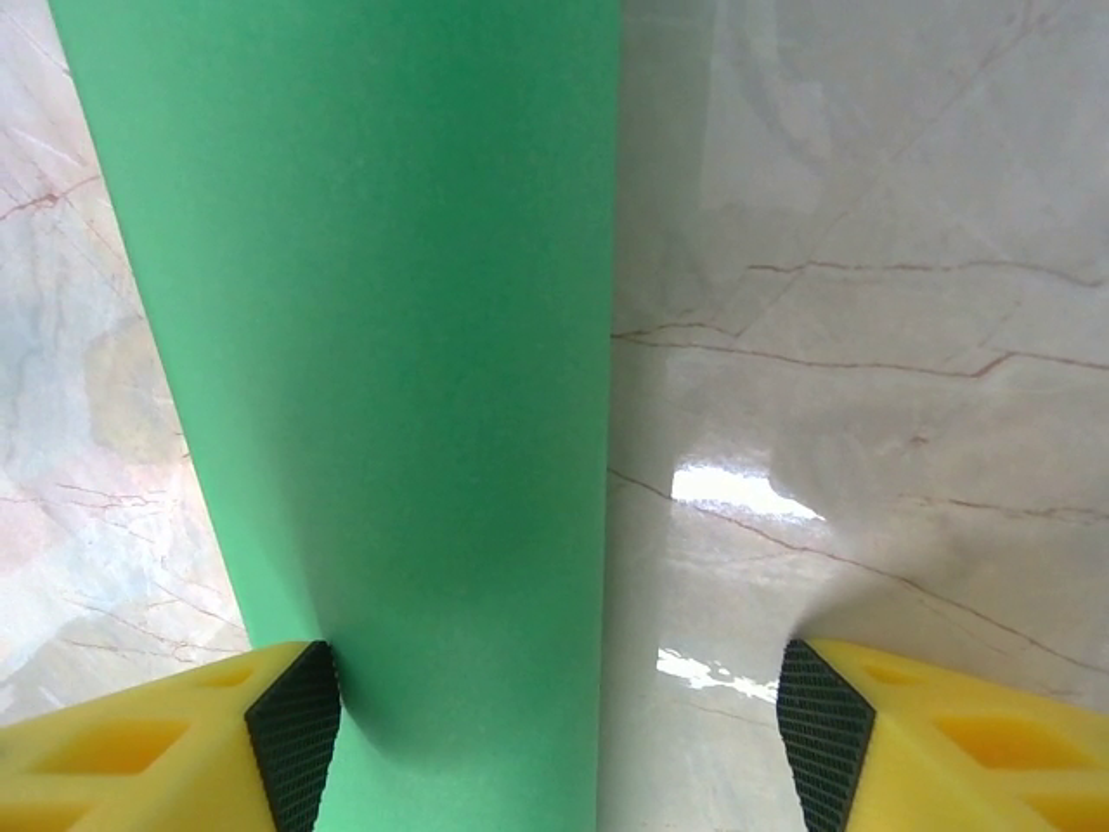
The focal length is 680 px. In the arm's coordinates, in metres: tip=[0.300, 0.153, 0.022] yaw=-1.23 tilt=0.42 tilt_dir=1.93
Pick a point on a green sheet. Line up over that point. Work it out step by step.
Green sheet: pixel (359, 189)
Going straight down, the gripper lands at: (574, 644)
Gap right in the image ≈ -0.022 m
Gap up in the image ≈ 0.063 m
Image right, in the arm's axes = (cos(yaw), sin(yaw)) = (cos(-1.23), sin(-1.23)) = (0.334, -0.942)
Image up, in the arm's axes = (-sin(yaw), cos(yaw)) = (0.942, 0.334)
Move = gap right × image right + gap up × image up = -0.022 × (0.334, -0.942) + 0.063 × (0.942, 0.334) = (0.052, 0.042) m
New position = tip + move = (0.300, 0.153) + (0.052, 0.042) = (0.352, 0.195) m
Length of the move = √(0.052² + 0.042²) = 0.067 m
Already lined up (within 0.02 m)? 0.067 ≥ 0.02, so no
